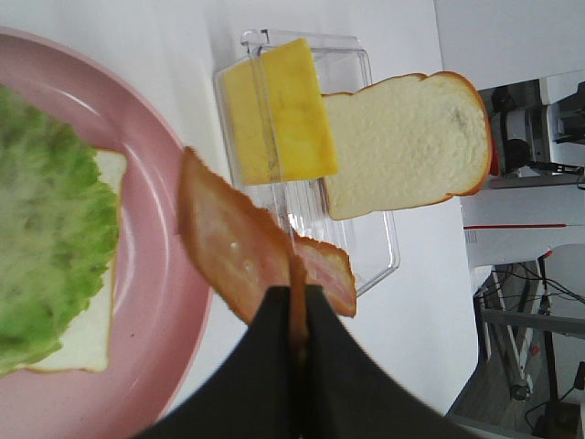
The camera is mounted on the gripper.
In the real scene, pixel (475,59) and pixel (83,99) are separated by 52.4 centimetres, point to point.
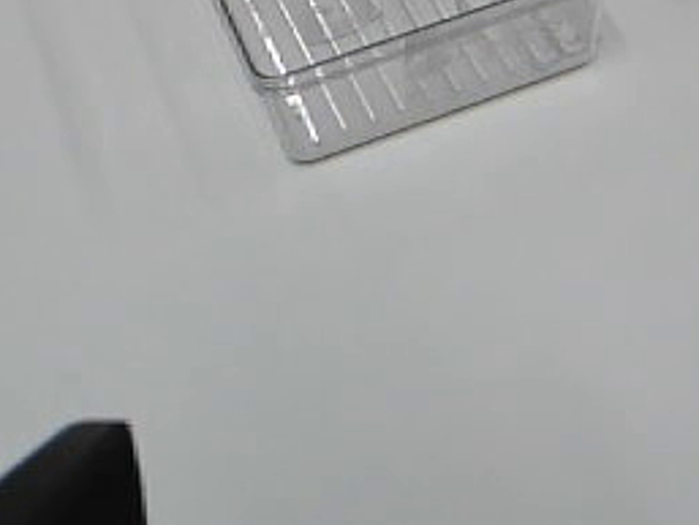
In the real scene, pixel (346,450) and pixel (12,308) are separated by 12.4 centimetres, point to point.
